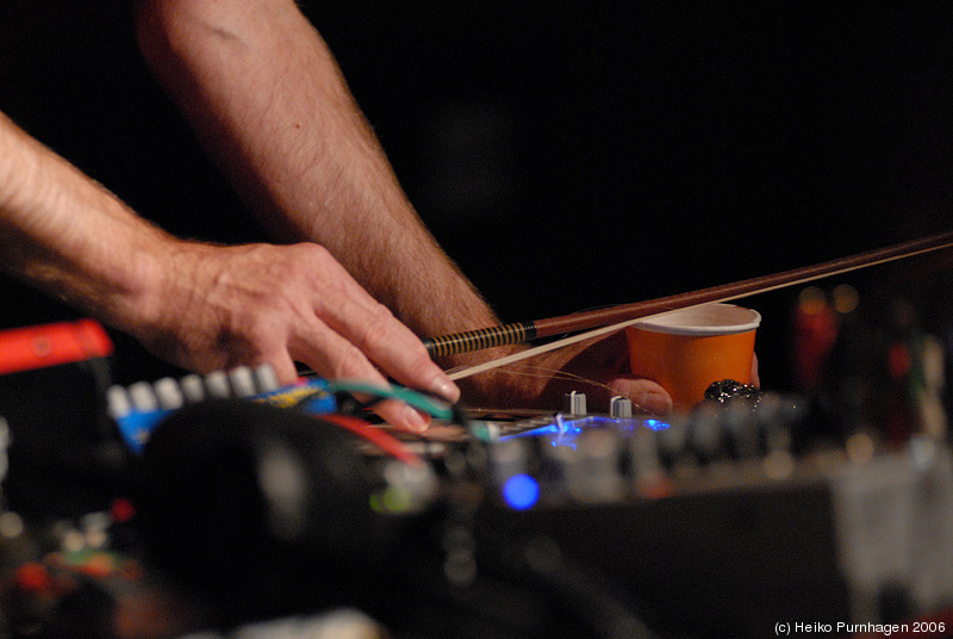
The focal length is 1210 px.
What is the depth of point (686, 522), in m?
0.457
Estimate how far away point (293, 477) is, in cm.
42.9
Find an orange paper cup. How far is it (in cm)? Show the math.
Location: (695, 349)
Endpoints: (630, 363), (753, 336)
Apparent span = √((753 - 630)² + (363 - 336)²) = 126 px
Physical span ≈ 7.6 cm
Depth = focal length × physical span / apparent span = 1210 × 7.6 / 126 = 73.0 cm
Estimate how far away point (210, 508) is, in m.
0.436
